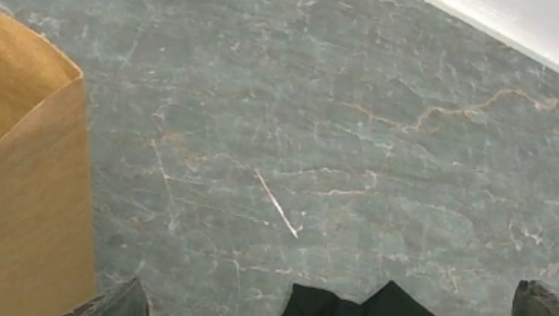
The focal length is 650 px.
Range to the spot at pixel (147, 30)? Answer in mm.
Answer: 601 mm
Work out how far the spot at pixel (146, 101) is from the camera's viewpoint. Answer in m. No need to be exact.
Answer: 0.57 m
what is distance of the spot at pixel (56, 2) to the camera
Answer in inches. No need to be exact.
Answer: 23 in
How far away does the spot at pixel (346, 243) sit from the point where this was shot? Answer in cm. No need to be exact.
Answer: 55 cm
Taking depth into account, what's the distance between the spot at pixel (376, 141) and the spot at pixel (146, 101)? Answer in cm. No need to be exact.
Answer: 21 cm
